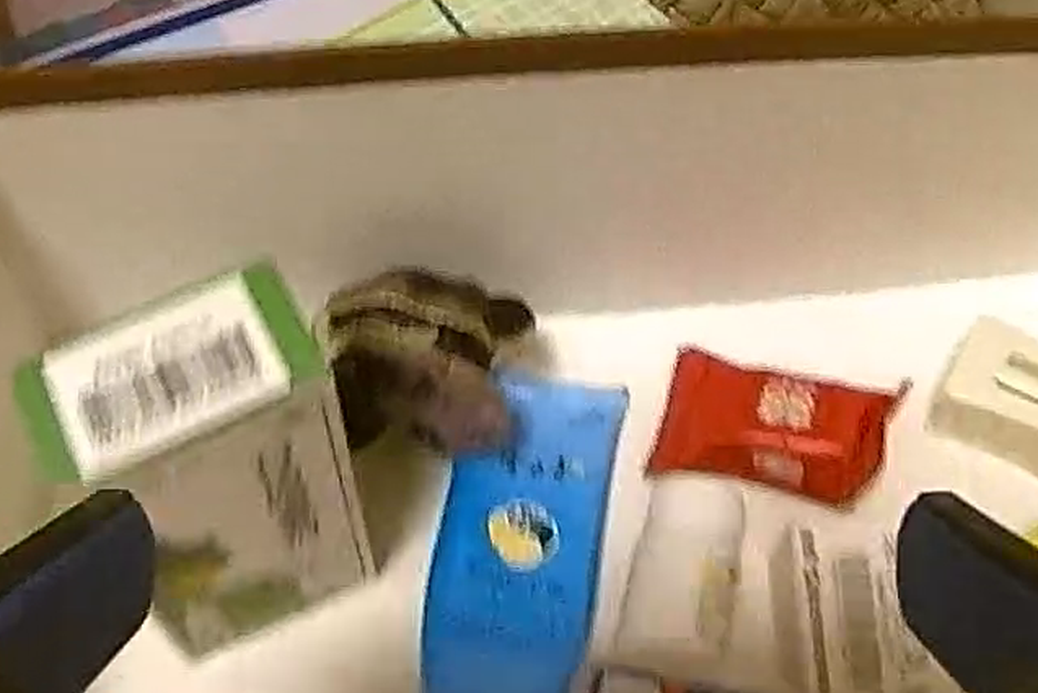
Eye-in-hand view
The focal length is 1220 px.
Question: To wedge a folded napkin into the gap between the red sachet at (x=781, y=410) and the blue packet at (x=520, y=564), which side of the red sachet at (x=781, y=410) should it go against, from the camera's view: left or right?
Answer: Left.

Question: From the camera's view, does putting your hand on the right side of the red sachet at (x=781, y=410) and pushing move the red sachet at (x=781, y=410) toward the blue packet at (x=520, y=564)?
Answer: Yes.

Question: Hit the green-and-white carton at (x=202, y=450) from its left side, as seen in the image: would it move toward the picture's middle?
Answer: Yes.

